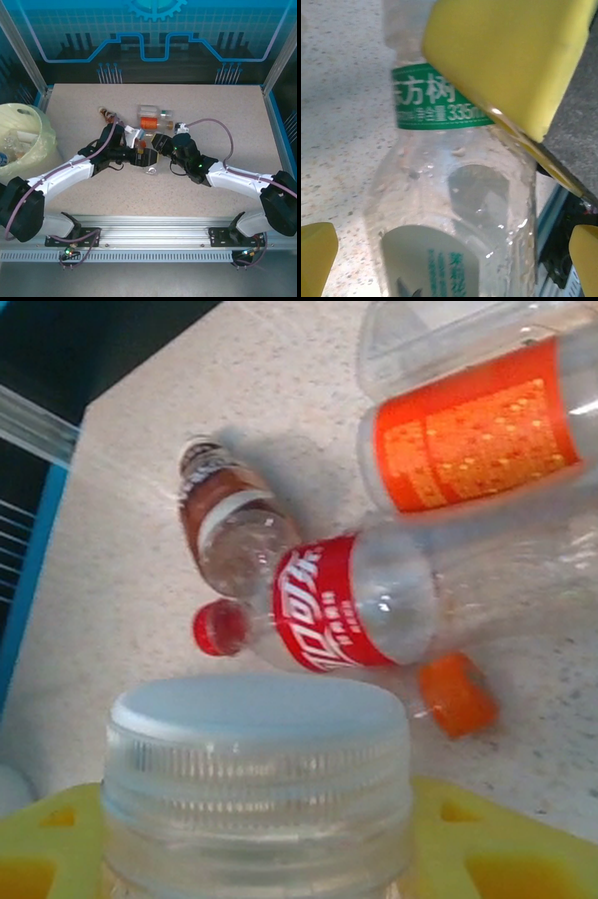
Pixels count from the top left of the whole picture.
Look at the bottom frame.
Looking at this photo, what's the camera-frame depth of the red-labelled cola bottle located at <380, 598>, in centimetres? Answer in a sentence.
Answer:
The red-labelled cola bottle located at <380, 598> sits 25.3 centimetres from the camera.
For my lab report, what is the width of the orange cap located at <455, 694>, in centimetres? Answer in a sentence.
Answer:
The real-world width of the orange cap located at <455, 694> is close to 2.1 centimetres.
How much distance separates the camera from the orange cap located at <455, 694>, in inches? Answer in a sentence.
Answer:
The camera sees the orange cap located at <455, 694> at a depth of 9.4 inches.
